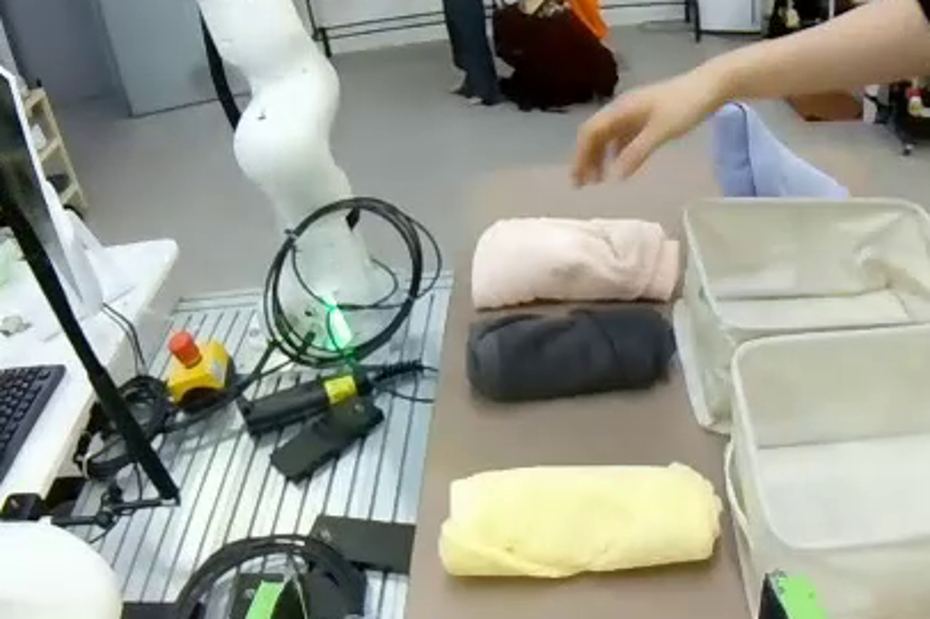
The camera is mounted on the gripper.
Across, is the yellow towel at (x=544, y=521) bigger than 0.16 metres?
=> No.
In the real world, how long is the yellow towel at (x=544, y=521)?
=> 0.222 metres.
